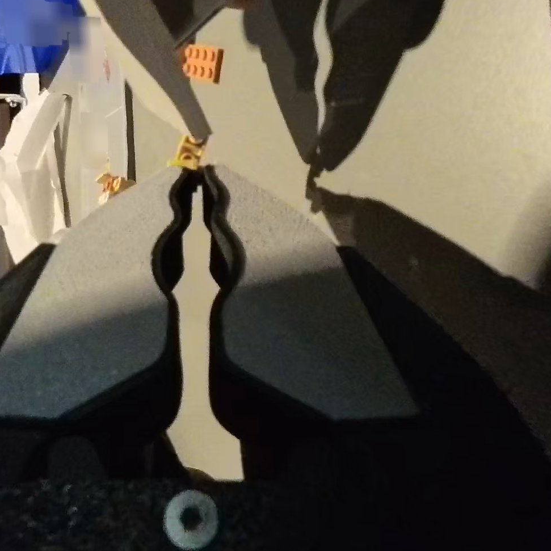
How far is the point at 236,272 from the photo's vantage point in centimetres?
8.9

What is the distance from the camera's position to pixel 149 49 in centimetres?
11.0

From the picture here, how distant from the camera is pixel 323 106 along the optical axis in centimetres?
16.1

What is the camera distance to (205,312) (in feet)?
0.807

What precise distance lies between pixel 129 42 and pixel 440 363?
0.100 m

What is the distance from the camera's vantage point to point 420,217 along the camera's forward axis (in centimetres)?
13.9

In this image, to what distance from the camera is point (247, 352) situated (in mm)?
75

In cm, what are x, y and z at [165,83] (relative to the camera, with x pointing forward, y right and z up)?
(11.8, -3.1, 5.4)

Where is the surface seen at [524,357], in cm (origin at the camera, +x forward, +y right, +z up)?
(12.5, 5.7, -1.8)

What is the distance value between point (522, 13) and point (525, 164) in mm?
35

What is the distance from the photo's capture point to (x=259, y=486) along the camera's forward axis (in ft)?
0.187

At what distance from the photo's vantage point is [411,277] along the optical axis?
145 millimetres

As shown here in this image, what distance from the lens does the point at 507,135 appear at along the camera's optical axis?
0.118 meters

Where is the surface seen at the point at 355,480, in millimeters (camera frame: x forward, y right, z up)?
(65, 9, -25)

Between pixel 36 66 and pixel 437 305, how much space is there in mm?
549

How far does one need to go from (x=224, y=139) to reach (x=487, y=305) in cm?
13.4
